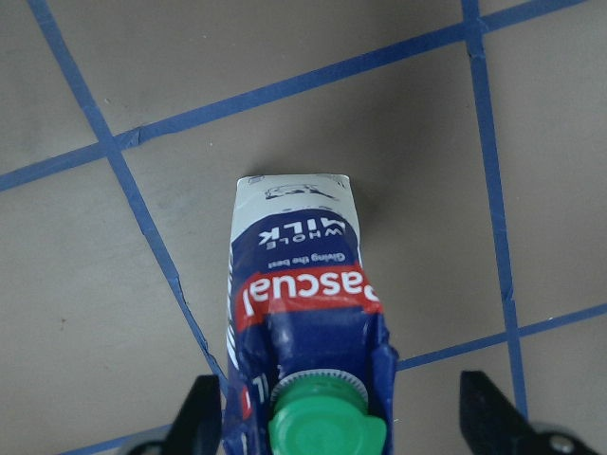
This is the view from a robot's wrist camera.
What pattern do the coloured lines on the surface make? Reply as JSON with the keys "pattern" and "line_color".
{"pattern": "grid", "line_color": "blue"}
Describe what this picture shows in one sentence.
A Pascual whole milk container with a green cap lies or stands on a grey surface marked with blue lines, with dark gripper fingers blurred at the bottom edge.
Distance of the green cap near (319,419) from the lens (centimetres)? Reply in plain English.
From where the picture was taken, the green cap near (319,419) is about 12.8 cm away.
Please compute the straight-line distance between the green cap near (319,419) and pixel (450,219). (Unit: centimetres) Reply in plain English.
Measured point to point, the green cap near (319,419) and pixel (450,219) are 21.9 cm apart.
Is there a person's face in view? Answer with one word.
No
